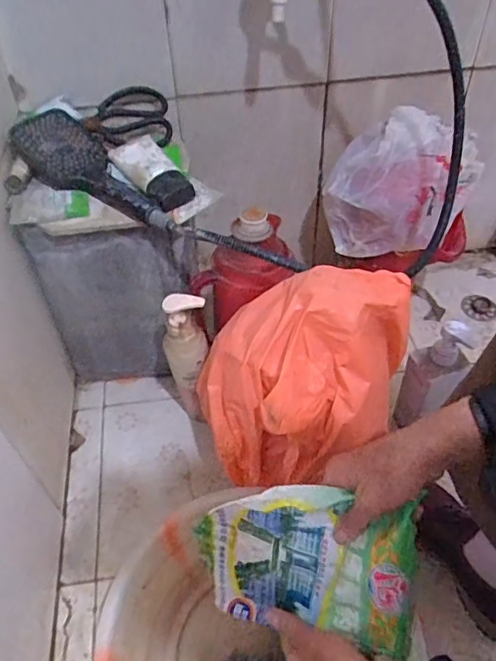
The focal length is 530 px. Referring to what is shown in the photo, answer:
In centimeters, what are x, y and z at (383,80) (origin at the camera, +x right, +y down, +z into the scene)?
(21.2, -39.1, 83.6)

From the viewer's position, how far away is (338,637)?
433 millimetres

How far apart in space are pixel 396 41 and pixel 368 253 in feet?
1.05

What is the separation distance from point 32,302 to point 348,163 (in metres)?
0.52

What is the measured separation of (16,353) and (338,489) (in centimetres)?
45.7

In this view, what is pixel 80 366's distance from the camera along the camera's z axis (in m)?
0.91

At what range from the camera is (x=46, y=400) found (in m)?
0.78

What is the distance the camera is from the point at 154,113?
0.81 m

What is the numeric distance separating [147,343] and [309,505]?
0.52 metres

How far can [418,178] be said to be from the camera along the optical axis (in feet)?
2.57

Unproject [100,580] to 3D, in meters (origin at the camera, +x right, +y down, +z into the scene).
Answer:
(-0.199, 0.337, 0.711)

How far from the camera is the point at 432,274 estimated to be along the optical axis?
1.07m

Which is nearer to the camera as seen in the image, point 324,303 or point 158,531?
point 324,303

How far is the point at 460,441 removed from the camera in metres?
0.40

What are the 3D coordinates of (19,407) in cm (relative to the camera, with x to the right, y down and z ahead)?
(-28.7, 9.7, 66.5)

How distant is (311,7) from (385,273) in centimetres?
39.3

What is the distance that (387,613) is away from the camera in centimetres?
42.6

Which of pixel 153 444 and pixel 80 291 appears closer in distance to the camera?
pixel 80 291

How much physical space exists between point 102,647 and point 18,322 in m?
0.41

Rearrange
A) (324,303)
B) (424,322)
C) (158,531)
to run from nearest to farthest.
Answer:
(324,303) < (158,531) < (424,322)

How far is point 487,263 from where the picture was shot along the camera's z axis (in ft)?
3.67

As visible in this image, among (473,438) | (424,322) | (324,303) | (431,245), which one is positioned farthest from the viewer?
(424,322)

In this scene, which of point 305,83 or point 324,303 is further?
point 305,83
